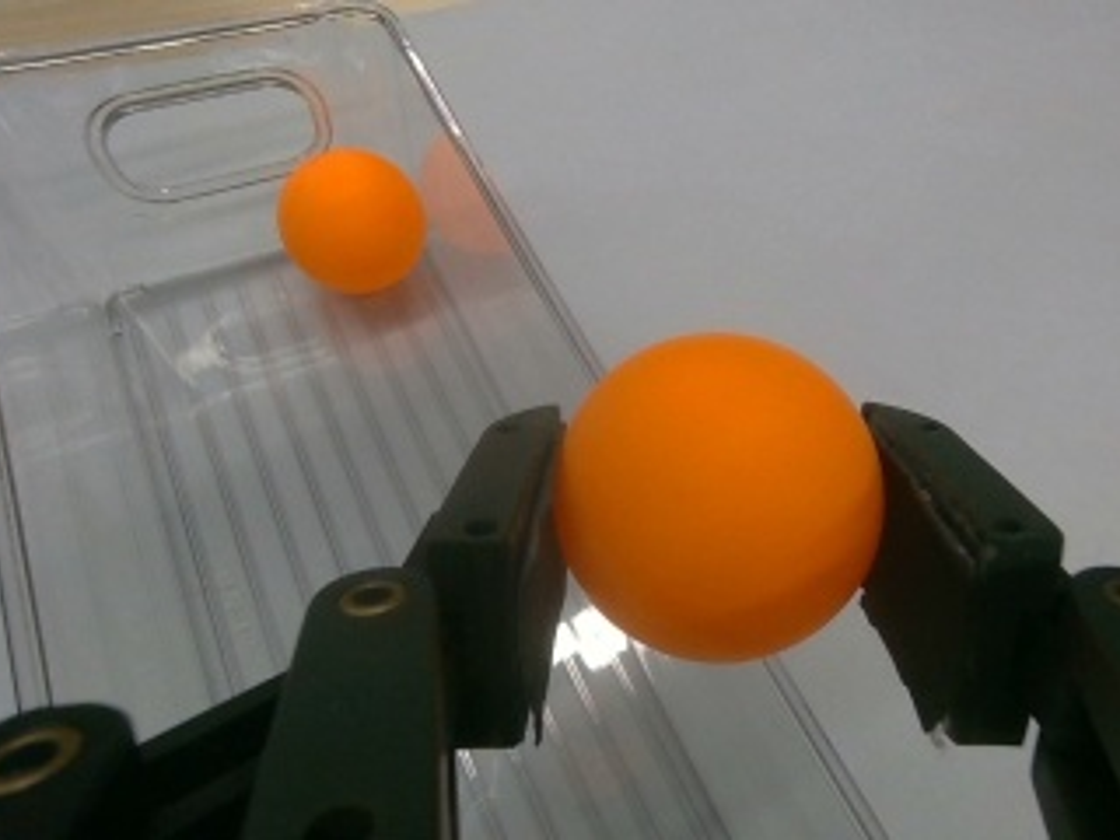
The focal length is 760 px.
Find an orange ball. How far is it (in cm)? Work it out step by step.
Position in the image: (351, 215)
Opposite edges: (305, 270), (401, 173)
Size in the image = √((401 − 305)² + (270 − 173)²) = 136 px
True size ≈ 3.8 cm
Depth = focal length × true size ÷ size in the image = 760 × 3.8 ÷ 136 = 21.2 cm
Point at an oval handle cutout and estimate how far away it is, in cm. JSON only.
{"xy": [197, 138], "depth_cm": 25.4}
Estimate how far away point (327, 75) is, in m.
0.20
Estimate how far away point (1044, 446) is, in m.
0.24
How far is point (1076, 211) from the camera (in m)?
0.30
